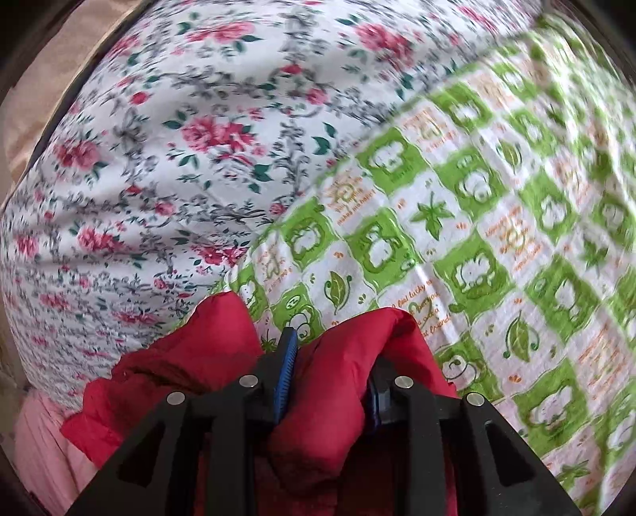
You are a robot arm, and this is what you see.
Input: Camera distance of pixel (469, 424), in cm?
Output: 5.4 centimetres from the camera.
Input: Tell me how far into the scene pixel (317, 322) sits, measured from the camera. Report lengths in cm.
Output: 17.0 centimetres, roughly.
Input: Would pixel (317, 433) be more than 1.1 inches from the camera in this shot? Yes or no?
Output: Yes
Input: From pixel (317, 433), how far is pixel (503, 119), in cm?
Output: The distance is about 22.4 centimetres.
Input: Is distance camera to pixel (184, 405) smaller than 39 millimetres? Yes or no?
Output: No
